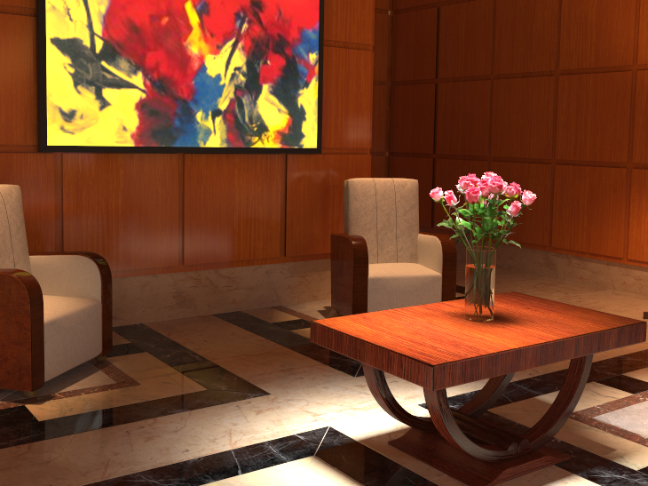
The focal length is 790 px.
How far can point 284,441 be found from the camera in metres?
3.31

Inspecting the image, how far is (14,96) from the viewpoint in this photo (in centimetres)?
463

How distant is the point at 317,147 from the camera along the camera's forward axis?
5763 millimetres

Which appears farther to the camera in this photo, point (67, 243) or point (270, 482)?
point (67, 243)

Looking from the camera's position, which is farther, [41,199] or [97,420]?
[41,199]

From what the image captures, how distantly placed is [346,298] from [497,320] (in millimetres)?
2159

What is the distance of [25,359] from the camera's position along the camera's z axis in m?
3.74

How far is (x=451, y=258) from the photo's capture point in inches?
208

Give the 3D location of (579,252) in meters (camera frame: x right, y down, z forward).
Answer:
(2.26, 0.09, 6.92)

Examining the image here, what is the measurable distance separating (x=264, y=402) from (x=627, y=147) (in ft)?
13.6

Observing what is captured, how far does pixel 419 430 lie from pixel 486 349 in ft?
2.43

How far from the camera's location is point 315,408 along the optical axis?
12.1ft

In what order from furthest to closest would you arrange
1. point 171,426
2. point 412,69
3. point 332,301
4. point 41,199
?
1. point 412,69
2. point 332,301
3. point 41,199
4. point 171,426

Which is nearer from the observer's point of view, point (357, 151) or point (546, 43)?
point (357, 151)

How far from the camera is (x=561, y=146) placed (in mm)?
6965

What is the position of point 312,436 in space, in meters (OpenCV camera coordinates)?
(-0.05, 0.81, 3.36)

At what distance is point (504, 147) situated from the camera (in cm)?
753

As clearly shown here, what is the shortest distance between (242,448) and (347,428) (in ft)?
1.58

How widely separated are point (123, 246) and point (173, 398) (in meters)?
1.58

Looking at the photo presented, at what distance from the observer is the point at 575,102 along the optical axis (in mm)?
6800

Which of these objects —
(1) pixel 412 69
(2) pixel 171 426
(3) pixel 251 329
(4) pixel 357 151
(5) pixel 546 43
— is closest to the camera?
(2) pixel 171 426

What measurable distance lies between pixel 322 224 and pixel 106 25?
83.4 inches

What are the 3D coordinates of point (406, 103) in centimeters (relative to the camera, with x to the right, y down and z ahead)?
(92, -156, 870)
